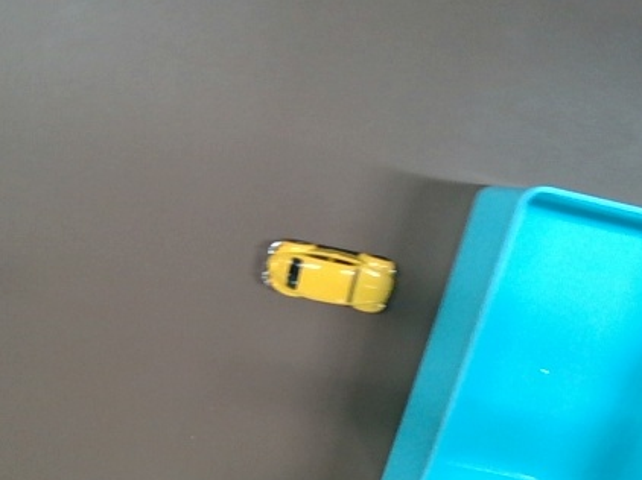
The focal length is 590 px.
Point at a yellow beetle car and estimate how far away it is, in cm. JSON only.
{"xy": [308, 271], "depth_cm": 48.5}
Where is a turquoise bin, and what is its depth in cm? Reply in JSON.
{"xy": [554, 461], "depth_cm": 55.3}
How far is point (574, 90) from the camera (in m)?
0.466
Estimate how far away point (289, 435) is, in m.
0.555
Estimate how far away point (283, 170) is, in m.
0.490
